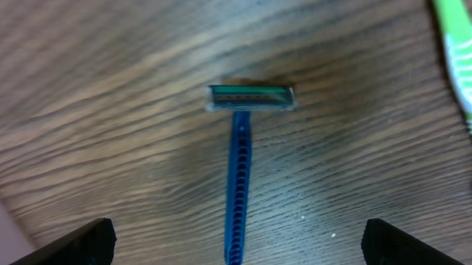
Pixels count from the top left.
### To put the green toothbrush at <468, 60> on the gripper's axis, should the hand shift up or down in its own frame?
up

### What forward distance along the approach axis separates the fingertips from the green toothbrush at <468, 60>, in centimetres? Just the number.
3.9

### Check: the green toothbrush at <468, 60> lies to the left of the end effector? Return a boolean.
false

